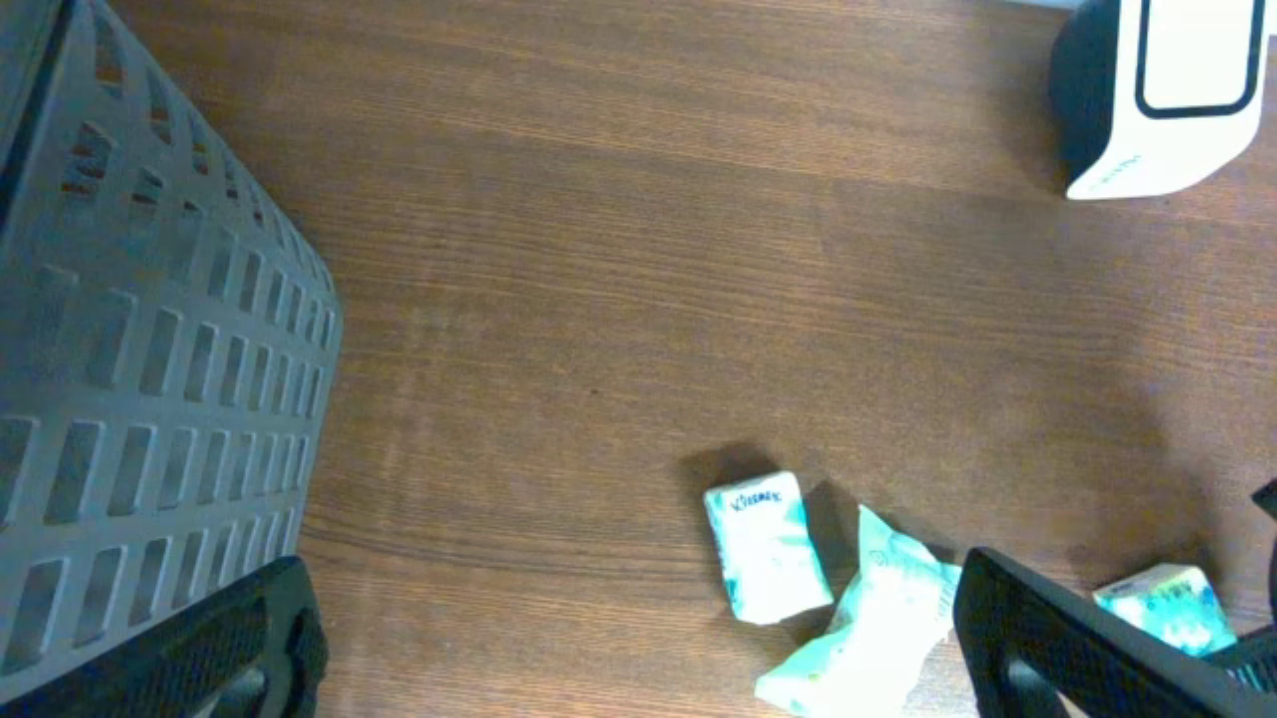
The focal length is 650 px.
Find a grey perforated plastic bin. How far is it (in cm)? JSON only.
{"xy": [170, 310], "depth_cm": 21.3}
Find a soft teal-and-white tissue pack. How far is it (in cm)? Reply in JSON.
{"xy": [773, 579], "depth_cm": 35.2}
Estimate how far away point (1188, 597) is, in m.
0.36
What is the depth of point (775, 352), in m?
0.41
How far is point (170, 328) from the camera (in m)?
0.21
